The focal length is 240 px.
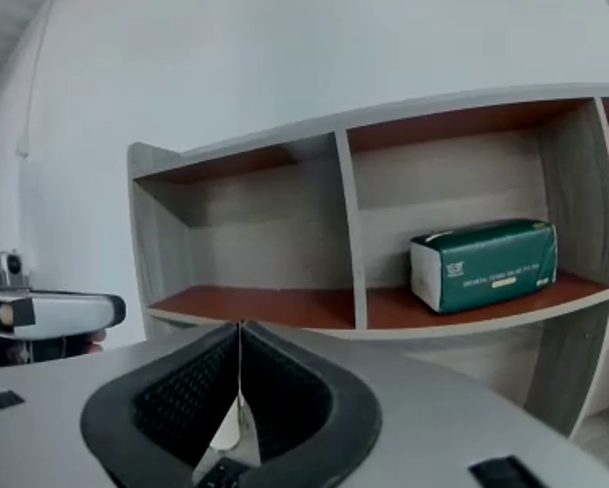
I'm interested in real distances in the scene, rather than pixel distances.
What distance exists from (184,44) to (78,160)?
484 millimetres

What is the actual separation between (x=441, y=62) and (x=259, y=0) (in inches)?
14.16

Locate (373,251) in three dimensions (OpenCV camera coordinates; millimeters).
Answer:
(102, 12, 367)

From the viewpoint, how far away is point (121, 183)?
46.6cm

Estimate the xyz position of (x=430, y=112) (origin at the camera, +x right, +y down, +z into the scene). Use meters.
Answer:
(0.126, -0.119, 0.208)

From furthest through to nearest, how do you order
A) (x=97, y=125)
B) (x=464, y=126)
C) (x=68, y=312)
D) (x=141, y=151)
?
(x=97, y=125) > (x=141, y=151) > (x=464, y=126) > (x=68, y=312)

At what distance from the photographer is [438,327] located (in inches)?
9.36

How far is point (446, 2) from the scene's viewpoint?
27.2cm

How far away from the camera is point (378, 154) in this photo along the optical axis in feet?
1.112

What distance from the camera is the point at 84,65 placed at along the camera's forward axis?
17.62 inches

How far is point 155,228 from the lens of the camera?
0.353 metres

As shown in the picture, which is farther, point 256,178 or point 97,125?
point 97,125

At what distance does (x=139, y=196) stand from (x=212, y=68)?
293 millimetres

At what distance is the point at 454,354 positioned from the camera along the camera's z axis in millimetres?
365

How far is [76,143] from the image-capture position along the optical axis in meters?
0.494

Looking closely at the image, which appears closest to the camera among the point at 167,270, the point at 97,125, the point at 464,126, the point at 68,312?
the point at 68,312

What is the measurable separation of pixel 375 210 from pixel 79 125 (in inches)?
32.93

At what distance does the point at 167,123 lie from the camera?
41.4 cm

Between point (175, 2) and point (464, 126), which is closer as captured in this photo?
point (464, 126)

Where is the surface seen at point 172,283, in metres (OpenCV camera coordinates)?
(-0.228, 0.077, 0.391)

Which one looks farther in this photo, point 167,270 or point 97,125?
point 97,125

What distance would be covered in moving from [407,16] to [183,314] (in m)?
0.579

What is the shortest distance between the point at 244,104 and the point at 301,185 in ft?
0.599
